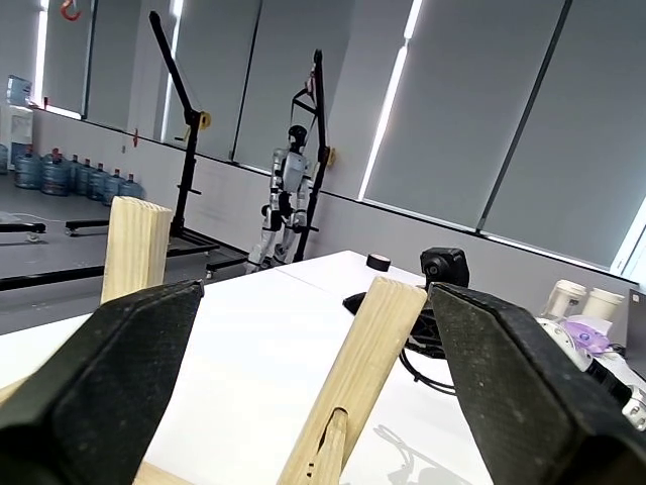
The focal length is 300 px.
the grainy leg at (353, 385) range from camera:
167 millimetres
